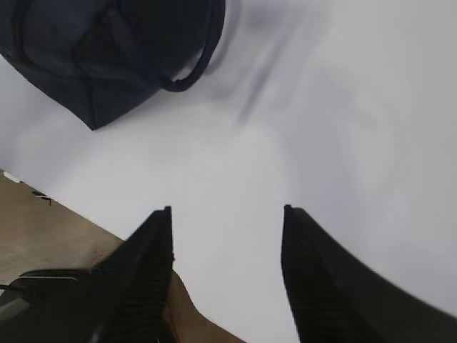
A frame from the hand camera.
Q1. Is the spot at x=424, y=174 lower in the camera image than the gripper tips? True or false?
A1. false

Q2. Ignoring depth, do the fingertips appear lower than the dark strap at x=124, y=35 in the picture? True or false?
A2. true

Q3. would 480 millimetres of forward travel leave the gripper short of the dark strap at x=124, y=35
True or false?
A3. false

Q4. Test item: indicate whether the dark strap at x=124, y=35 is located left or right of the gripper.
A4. left

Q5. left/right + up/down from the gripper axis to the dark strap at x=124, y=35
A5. left 78 millimetres, then up 46 millimetres

